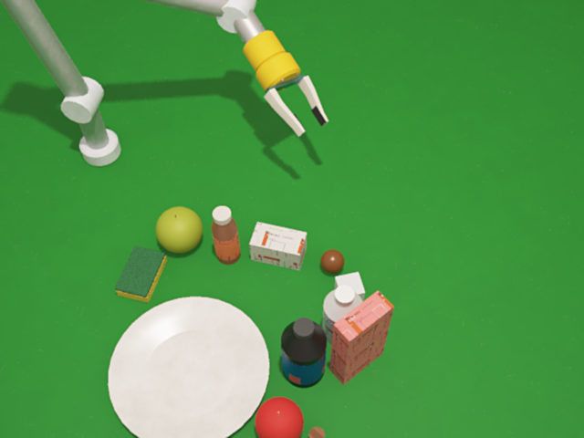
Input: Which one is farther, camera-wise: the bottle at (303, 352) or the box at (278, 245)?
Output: The box
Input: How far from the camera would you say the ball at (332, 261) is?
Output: 117.5 centimeters
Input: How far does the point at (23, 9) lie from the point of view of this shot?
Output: 107.2 centimeters
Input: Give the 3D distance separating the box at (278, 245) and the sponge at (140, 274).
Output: 24.5 centimeters
